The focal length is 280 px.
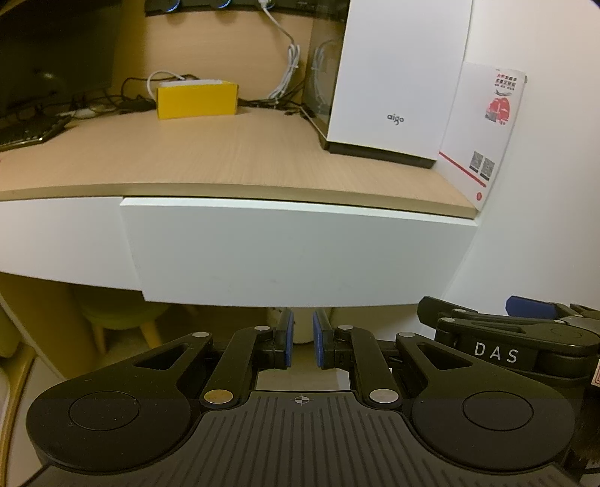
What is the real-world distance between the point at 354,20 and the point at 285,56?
42.6cm

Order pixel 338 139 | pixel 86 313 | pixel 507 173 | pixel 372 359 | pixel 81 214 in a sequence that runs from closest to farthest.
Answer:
pixel 372 359, pixel 81 214, pixel 507 173, pixel 338 139, pixel 86 313

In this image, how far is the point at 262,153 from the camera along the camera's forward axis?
1.313 feet

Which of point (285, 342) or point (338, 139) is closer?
point (285, 342)

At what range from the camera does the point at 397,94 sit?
43.3 cm

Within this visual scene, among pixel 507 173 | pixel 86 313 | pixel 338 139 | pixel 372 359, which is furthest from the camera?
pixel 86 313

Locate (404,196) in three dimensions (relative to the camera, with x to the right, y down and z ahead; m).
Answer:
(0.137, -0.071, 0.364)

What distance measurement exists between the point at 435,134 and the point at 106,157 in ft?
1.941

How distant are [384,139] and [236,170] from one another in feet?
0.964

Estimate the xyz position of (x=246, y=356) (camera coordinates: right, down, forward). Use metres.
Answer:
(-0.018, 0.033, 0.079)

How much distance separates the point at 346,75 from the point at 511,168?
1.007ft

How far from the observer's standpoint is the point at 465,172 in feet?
1.393

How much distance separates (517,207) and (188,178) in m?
0.463

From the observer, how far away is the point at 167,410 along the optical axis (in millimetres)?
50

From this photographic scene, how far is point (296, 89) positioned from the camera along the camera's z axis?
72.5cm

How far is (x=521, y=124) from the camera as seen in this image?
29.7 cm

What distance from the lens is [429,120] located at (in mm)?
471

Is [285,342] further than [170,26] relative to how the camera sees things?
No

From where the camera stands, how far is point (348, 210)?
0.357m

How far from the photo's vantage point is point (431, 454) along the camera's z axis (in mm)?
38

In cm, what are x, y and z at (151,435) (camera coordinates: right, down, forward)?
(-3.2, 3.9, 4.1)

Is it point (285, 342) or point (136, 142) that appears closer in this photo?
point (285, 342)

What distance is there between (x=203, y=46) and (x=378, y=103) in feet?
1.927
